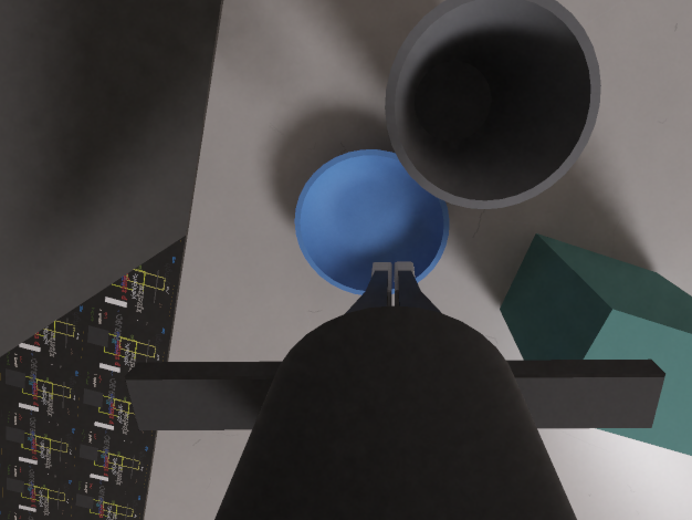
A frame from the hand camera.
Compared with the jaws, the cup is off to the right.
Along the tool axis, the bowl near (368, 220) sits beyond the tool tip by 6.7 cm.
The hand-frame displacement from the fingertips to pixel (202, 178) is 11.0 cm to the left, 2.3 cm up and 7.2 cm forward.
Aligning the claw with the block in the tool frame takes 9.7 cm to the right and 1.5 cm down.
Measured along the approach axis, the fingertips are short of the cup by 6.4 cm.
